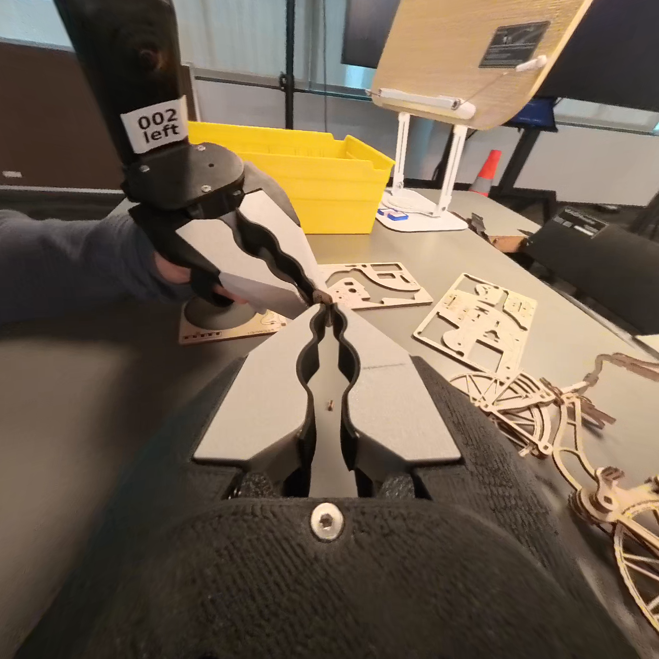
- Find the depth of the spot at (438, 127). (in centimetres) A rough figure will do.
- 224 cm.
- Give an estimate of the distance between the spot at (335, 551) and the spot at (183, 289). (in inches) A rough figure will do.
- 10 in.
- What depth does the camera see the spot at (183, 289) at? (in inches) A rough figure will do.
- 9 in.
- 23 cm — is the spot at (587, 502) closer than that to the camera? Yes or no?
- Yes.
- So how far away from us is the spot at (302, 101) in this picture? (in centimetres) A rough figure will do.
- 226 cm.
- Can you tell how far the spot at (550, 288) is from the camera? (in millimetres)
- 370 mm.
